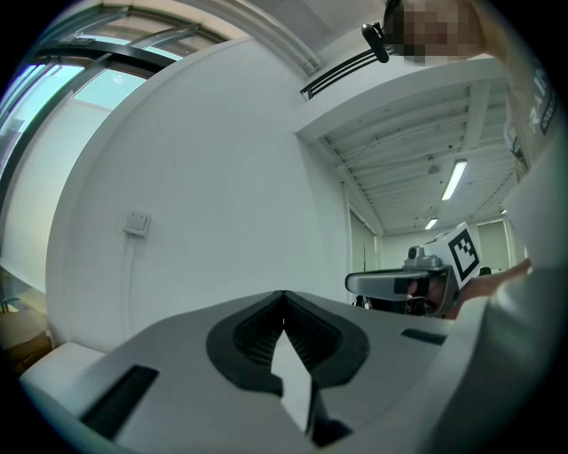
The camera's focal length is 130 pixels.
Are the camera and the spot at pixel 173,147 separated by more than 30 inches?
no
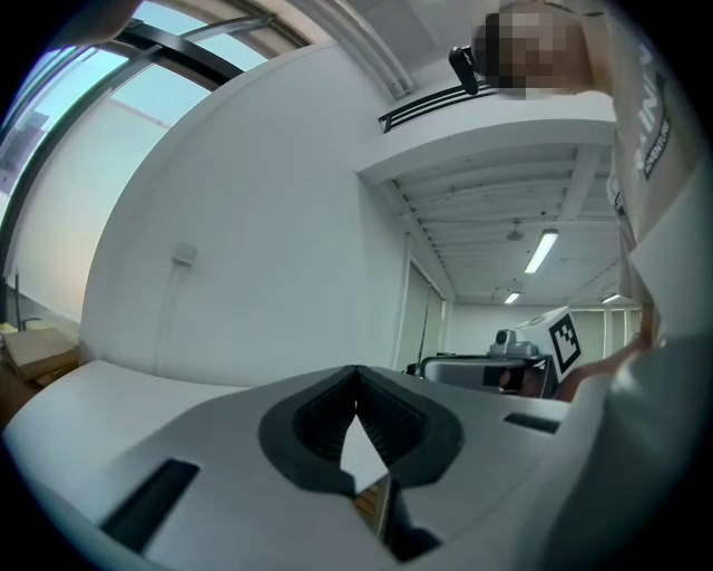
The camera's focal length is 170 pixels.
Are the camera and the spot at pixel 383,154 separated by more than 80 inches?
no
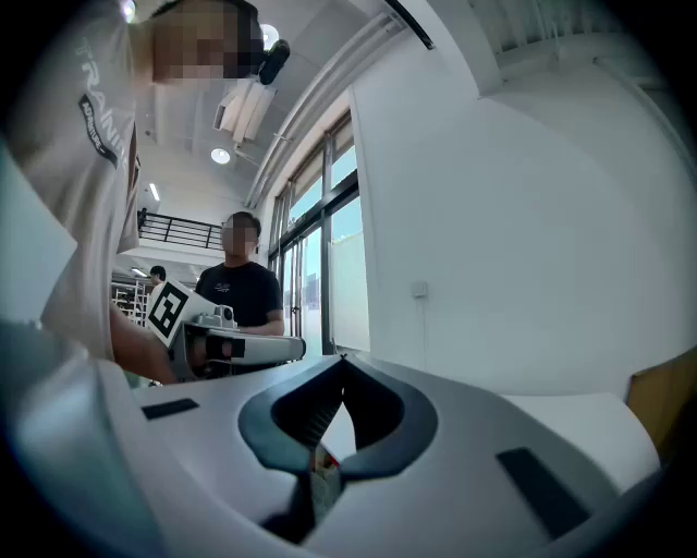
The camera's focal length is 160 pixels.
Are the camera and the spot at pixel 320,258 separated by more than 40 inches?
yes
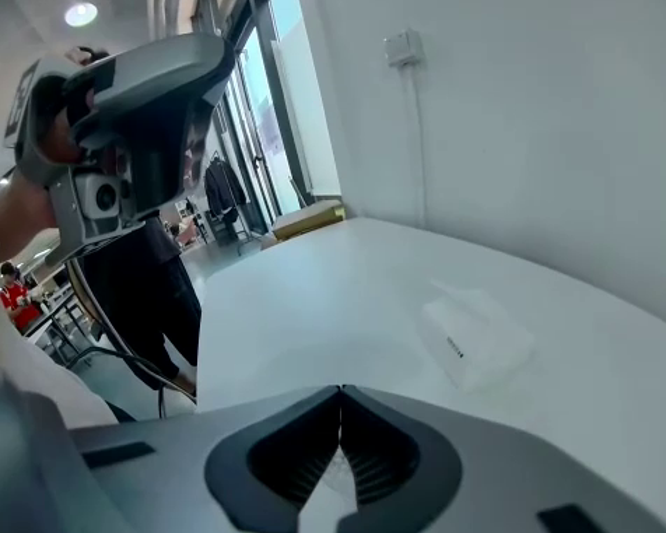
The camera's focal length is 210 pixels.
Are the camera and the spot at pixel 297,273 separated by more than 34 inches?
no
